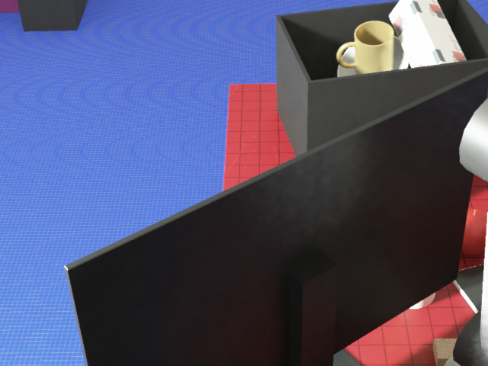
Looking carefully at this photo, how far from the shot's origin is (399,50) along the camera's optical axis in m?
1.70

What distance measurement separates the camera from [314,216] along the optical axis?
1033mm

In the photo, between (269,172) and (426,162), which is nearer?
(269,172)

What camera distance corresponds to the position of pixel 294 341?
111.9 cm

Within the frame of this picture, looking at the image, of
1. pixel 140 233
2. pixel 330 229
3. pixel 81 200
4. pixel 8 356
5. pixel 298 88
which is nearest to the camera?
pixel 140 233

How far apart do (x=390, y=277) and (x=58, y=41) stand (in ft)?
10.15

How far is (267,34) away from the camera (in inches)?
157.38

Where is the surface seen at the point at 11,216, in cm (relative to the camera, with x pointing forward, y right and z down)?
(303.1, -80.3, 11.5)

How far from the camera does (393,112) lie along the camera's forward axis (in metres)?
1.03

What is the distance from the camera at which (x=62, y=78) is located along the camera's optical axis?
12.311 feet

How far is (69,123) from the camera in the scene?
347.3 cm

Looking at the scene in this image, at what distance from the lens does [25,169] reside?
3.24 metres

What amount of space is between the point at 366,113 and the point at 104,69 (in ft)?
7.88

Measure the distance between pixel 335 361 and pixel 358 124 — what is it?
0.47 meters

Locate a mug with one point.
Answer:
(370, 53)

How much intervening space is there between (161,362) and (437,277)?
482 mm

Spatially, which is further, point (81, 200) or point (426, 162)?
point (81, 200)

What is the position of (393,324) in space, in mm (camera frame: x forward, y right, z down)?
(1359, 232, 219)
